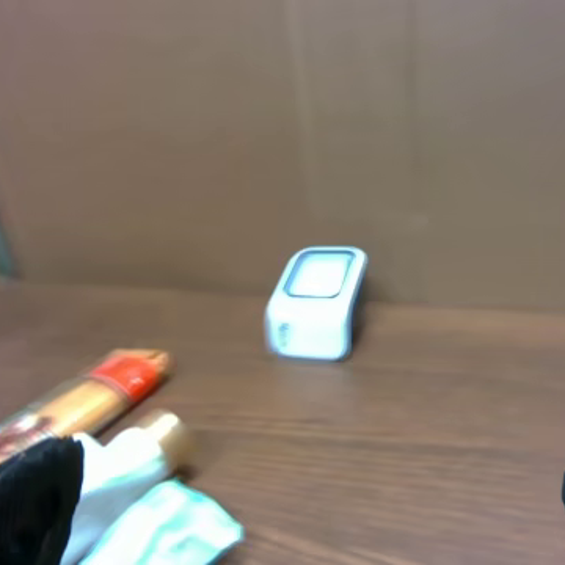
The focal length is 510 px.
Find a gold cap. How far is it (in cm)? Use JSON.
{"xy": [162, 424], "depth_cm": 39.0}
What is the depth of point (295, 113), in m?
0.64
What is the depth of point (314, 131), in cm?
64.1
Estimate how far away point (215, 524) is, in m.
0.32
